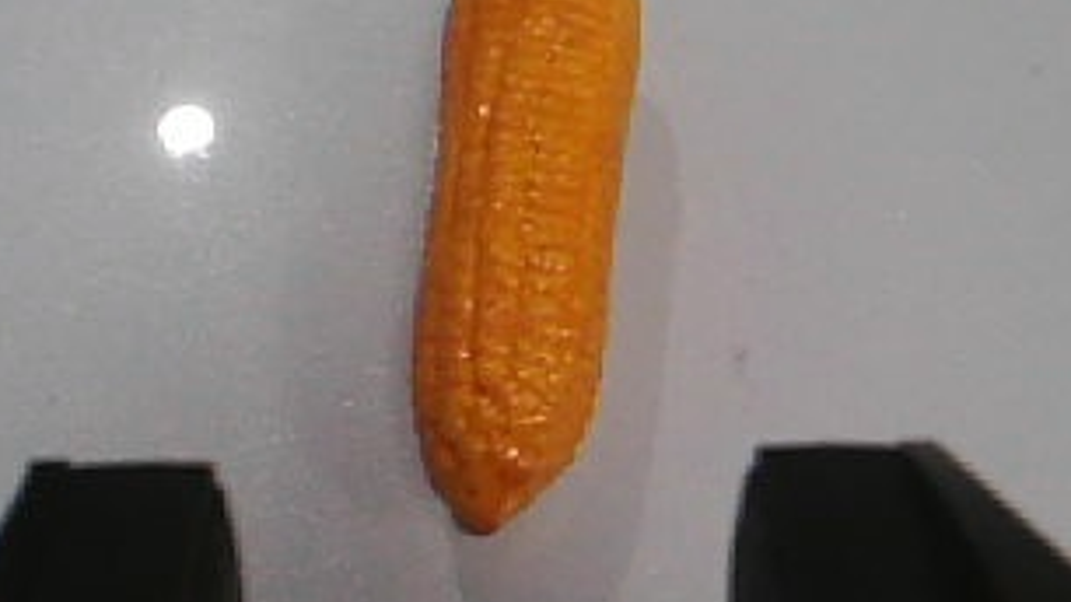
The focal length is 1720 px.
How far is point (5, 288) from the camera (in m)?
0.386
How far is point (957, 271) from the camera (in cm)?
38.3
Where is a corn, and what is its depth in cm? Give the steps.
Position in the image: (544, 22)
Edges: (430, 219), (614, 238)
Apparent span = √((614 - 430)² + (238 - 219)²) = 185 px
Actual span ≈ 3.8 cm
Distance = focal length · actual span / apparent span = 1720 · 3.8 / 185 = 35.3 cm
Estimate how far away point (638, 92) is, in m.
0.410
